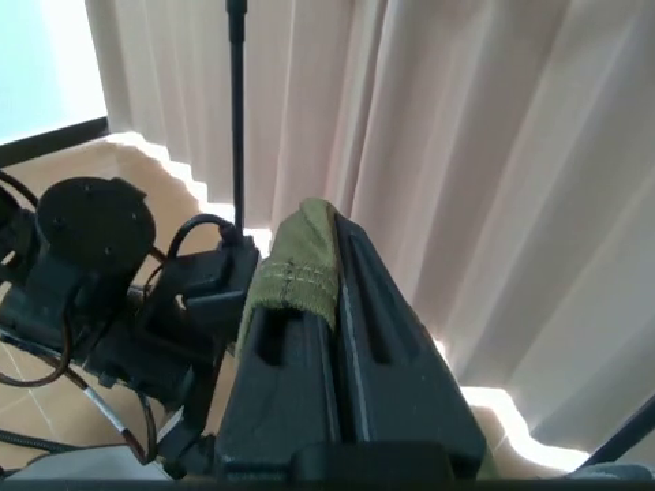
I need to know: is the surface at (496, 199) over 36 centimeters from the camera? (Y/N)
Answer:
Y
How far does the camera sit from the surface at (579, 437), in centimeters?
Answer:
90.9 centimeters
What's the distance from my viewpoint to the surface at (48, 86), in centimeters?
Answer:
157.6 centimeters
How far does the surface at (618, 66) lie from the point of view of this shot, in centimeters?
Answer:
58.9 centimeters
